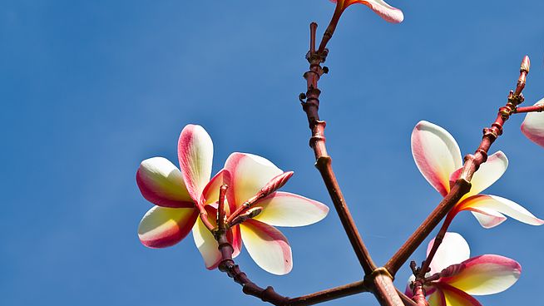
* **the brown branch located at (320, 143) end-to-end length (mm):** 119
